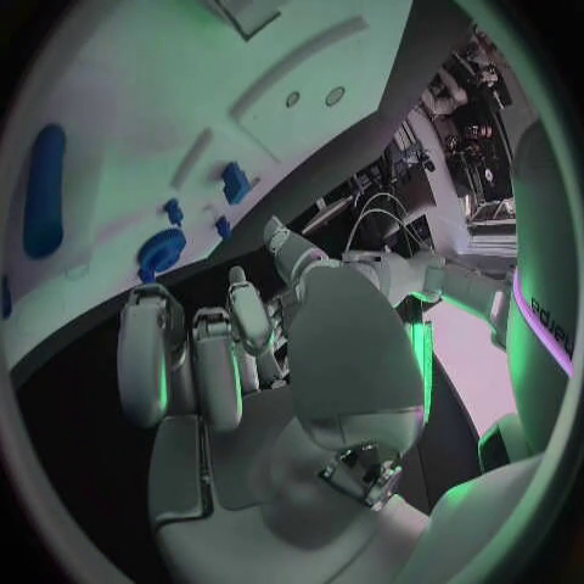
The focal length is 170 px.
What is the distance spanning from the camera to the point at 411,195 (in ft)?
3.396

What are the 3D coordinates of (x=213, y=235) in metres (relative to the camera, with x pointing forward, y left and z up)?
(0.256, 0.125, 0.078)

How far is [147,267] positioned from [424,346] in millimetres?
887

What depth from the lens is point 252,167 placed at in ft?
0.506

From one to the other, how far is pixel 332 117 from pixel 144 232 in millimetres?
219

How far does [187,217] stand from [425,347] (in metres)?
0.852

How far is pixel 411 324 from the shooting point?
24.96 inches

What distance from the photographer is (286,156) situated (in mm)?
174

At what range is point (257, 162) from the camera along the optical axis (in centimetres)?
15.2

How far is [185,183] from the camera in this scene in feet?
0.358

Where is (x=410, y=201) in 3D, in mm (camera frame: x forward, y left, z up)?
(1046, -1017, 607)

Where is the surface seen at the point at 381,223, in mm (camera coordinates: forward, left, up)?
(1307, -861, 513)

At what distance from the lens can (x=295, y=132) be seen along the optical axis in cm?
13.5

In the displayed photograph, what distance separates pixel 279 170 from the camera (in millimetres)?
201

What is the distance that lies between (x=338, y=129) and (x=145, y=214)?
23.5cm

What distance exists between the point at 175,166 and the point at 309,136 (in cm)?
14.6

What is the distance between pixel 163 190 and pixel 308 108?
0.442ft

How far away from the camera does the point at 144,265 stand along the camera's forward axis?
0.463 ft
